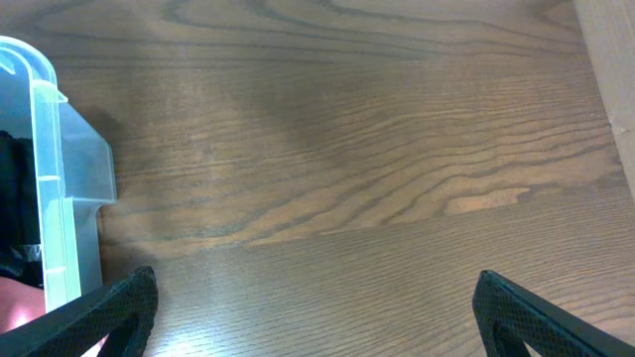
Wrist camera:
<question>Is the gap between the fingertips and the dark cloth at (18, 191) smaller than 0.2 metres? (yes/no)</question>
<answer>no</answer>
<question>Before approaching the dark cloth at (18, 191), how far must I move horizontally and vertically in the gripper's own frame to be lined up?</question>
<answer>left by 0.262 metres; down by 0.057 metres</answer>
